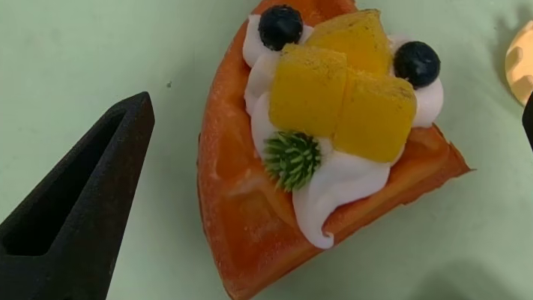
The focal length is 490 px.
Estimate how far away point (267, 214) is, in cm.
14.0
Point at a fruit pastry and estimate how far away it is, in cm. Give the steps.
Location: (325, 150)
Edges: (198, 176), (425, 43)
Size in pixels = sqrt((425 - 198)^2 + (176 - 43)^2) = 263 px
True size ≈ 7.4 cm
Depth = focal length * true size / size in pixels = 490 * 7.4 / 263 = 13.8 cm
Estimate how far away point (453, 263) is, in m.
0.168
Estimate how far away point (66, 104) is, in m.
0.180
